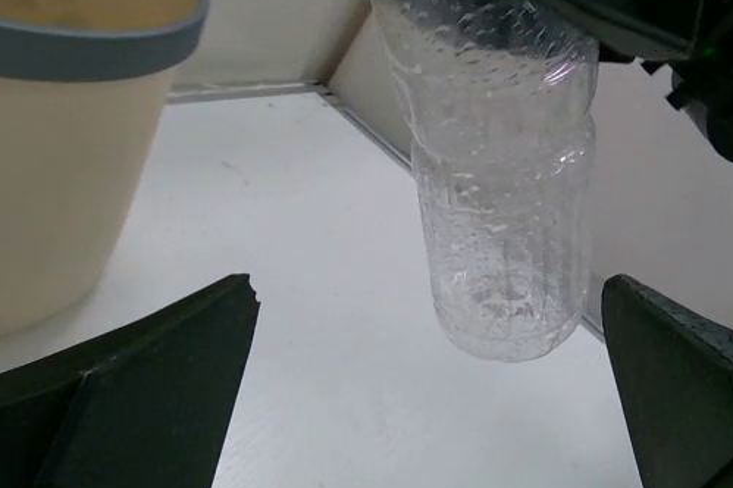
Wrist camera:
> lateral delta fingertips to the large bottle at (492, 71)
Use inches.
0.7 in to the right
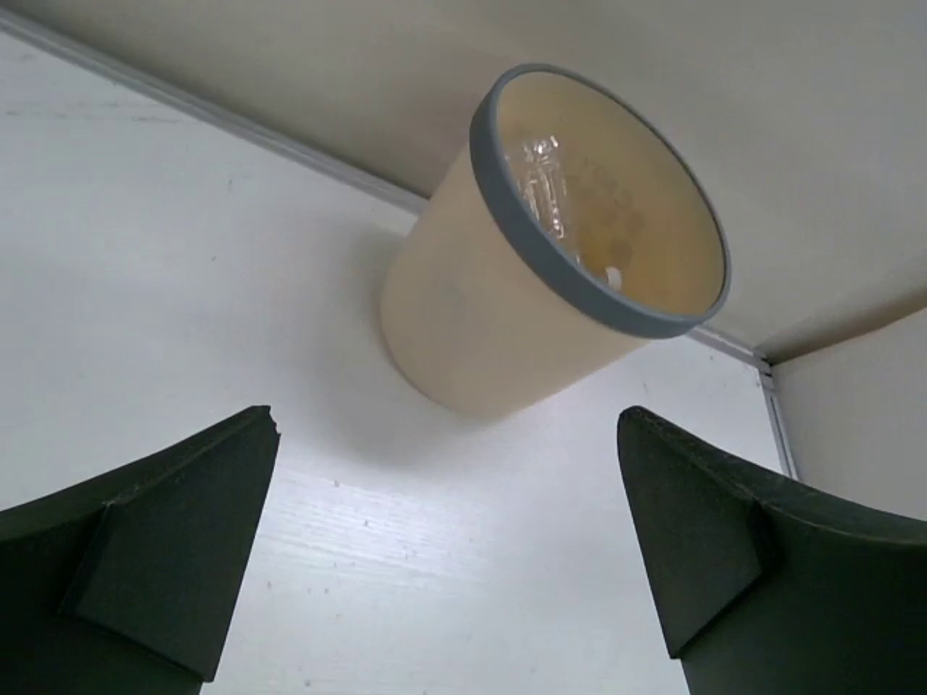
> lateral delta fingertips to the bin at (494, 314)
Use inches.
1.0 in to the right
